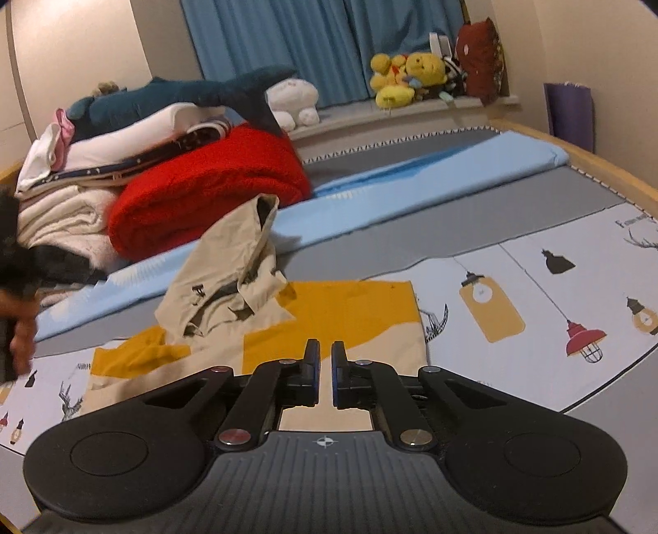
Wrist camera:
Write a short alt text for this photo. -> Robot gripper facing a jacket on a bed
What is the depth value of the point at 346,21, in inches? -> 52.3
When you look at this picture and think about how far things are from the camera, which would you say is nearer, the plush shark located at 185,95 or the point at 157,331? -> point at 157,331
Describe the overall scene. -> A black gripper points toward a beige and yellow hooded garment spread out on a bed. Folded blankets and a plush shark are piled at the left, and more soft toys sit on a ledge in front of blue curtains. Part of another dark device and a hand show at the left edge.
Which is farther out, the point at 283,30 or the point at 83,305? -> point at 283,30
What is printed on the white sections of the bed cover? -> Hanging lamps, bulbs and antlers
